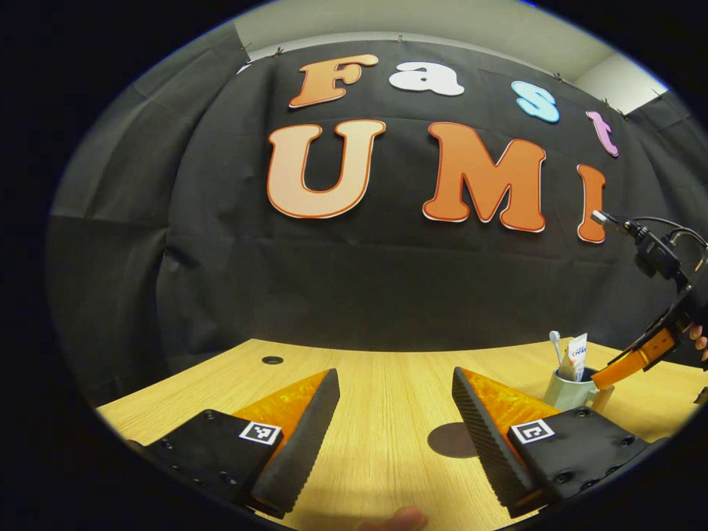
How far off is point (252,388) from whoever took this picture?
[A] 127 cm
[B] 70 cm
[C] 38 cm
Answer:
C
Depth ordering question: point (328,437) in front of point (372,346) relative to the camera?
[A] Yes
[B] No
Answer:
A
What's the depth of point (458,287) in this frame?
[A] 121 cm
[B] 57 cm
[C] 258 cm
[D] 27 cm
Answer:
B
